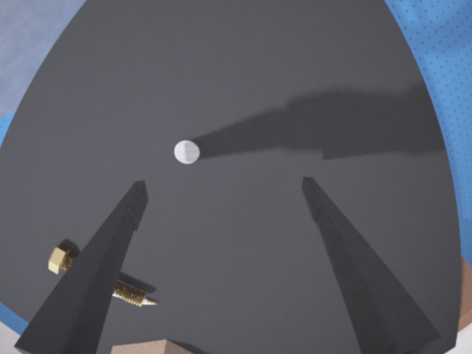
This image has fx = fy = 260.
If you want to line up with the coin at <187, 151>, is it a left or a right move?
Left
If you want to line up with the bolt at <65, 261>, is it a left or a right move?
Left
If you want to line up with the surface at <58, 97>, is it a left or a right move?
Left
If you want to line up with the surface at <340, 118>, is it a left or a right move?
Right
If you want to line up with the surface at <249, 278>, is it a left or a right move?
Right
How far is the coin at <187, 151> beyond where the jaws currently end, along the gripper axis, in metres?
Approximately 0.04 m
